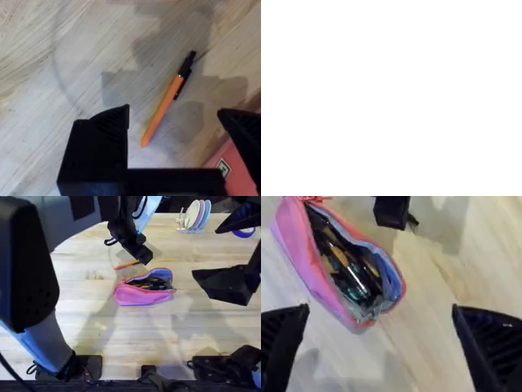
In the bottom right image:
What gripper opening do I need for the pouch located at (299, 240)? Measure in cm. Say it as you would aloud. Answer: ten centimetres
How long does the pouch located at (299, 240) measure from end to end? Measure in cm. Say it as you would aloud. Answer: twenty-two centimetres
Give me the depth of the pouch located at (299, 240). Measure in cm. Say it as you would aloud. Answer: forty-three centimetres
